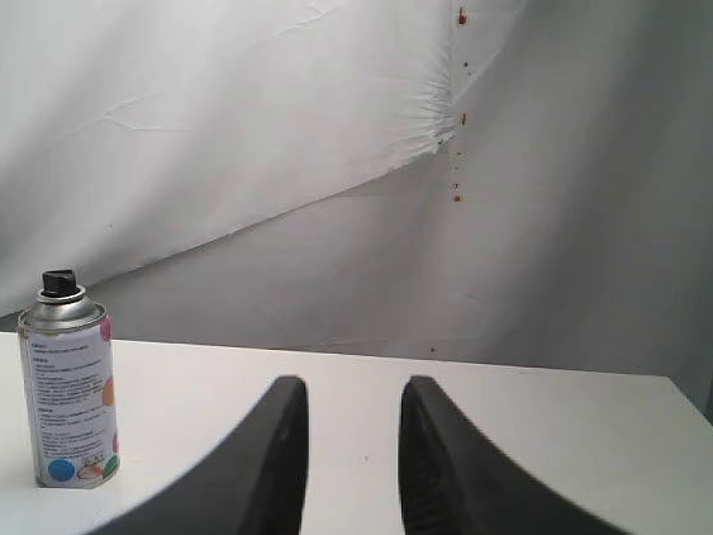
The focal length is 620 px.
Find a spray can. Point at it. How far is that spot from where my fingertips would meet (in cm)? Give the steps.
Where the fingertips would meet: at (354, 454), depth ≈ 12.0 cm
Spray can: at (70, 387), depth ≈ 44.4 cm
Forward = object depth − fingertip depth = 44.4 − 12.0 = 32.4 cm
Right of the fingertips ≈ -19.7 cm
Down from the fingertips ≈ 4.3 cm
Distance = √(forward² + right² + down²) = √(32.4² + (-19.7)² + 4.3²) = 38.2 cm
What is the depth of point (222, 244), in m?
0.967
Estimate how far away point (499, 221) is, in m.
0.942
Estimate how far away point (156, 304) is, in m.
1.002
